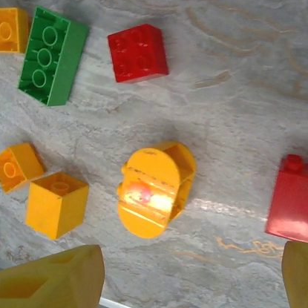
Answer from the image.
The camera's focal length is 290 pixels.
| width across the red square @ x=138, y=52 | 4 centimeters |
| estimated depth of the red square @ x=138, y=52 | 19 centimeters |
